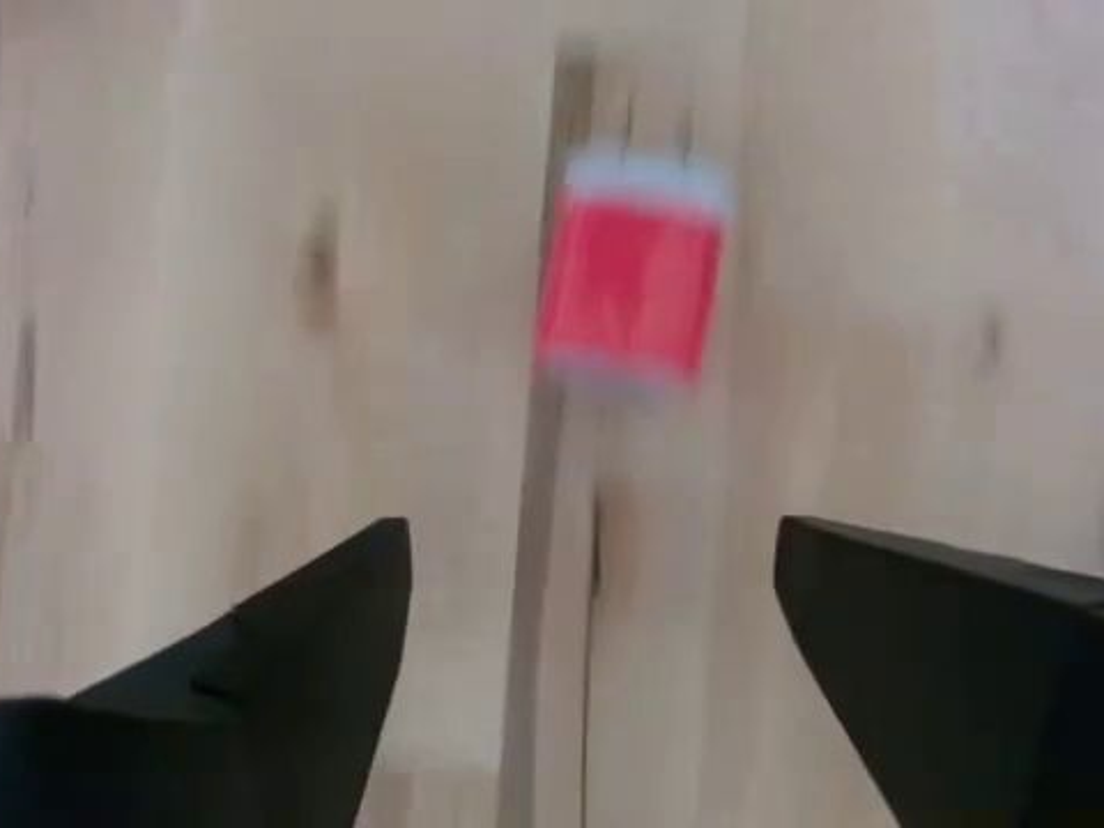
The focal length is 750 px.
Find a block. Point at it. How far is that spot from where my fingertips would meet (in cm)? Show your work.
Where the fingertips would meet: at (591, 547), depth ≈ 10.9 cm
Block: at (633, 290), depth ≈ 13.6 cm
Ahead = object depth − fingertip depth = 13.6 − 10.9 = 2.7 cm
Right of the fingertips ≈ 1.0 cm
Down from the fingertips ≈ -4.2 cm
Straight-line distance = √(ahead² + right² + down²) = √(2.7² + 1.0² + (-4.2)²) = 5.1 cm
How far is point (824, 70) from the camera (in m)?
0.17
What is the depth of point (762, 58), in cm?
17.0
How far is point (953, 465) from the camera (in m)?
0.16
